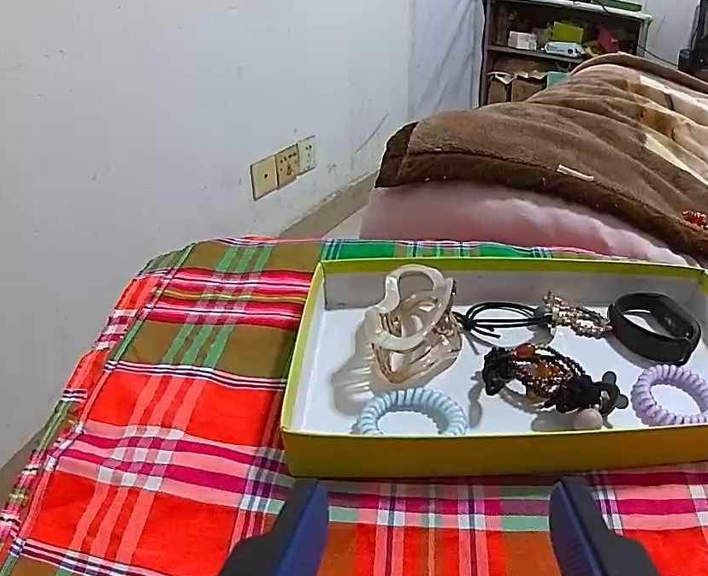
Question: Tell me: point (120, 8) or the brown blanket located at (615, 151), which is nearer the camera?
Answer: the brown blanket located at (615, 151)

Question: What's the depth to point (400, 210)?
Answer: approximately 587 millimeters

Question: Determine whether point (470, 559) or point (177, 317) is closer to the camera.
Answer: point (470, 559)

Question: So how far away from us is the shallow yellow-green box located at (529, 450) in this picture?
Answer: approximately 218 millimeters

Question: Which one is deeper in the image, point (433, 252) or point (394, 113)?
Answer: point (394, 113)

